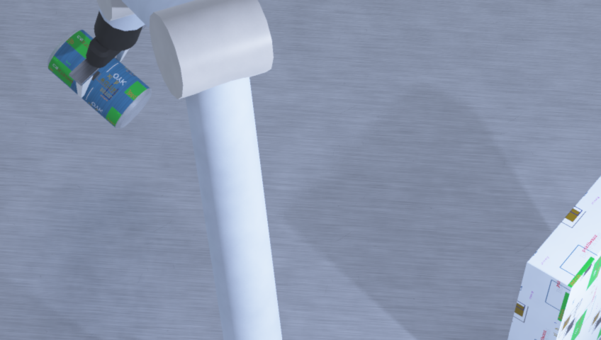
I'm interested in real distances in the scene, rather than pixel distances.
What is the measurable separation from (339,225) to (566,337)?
1.288ft

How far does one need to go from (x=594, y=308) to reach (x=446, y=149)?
1.321 feet

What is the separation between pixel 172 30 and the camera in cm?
109.9

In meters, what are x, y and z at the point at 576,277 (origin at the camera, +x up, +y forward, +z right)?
(-0.108, 1.321, 0.278)

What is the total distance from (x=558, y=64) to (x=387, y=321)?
54.2 centimetres

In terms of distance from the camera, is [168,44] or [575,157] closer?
[168,44]

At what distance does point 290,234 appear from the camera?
1.702 metres

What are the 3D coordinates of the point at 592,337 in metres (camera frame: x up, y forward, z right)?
(-0.199, 1.557, 0.346)

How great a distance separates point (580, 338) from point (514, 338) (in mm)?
114

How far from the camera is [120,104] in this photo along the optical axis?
63.49 inches

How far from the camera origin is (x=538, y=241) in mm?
1705

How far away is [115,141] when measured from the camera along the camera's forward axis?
1.805 meters

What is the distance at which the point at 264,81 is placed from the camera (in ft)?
6.209

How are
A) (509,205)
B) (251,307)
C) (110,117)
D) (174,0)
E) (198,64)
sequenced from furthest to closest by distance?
(509,205)
(110,117)
(251,307)
(174,0)
(198,64)

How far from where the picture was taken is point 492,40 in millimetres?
1964

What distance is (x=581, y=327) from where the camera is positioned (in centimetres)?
146.6

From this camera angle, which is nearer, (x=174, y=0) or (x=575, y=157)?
(x=174, y=0)
